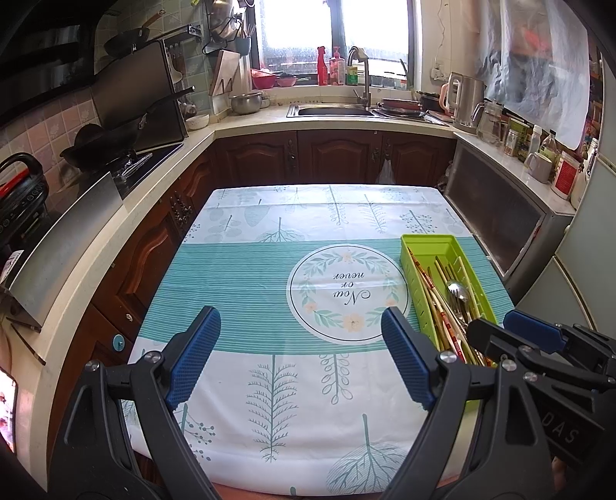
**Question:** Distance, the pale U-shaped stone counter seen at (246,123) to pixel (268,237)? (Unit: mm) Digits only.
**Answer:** 676

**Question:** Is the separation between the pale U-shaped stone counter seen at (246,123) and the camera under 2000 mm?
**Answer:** Yes.

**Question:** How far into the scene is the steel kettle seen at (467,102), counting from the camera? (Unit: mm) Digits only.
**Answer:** 795

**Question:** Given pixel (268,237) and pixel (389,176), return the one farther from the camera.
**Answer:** pixel (389,176)

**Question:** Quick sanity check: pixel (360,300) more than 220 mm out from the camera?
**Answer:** Yes.

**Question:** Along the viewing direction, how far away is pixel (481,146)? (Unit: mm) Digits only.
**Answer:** 701

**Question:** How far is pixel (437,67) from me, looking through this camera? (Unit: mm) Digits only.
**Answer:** 1030

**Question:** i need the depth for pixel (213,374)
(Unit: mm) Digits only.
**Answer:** 267

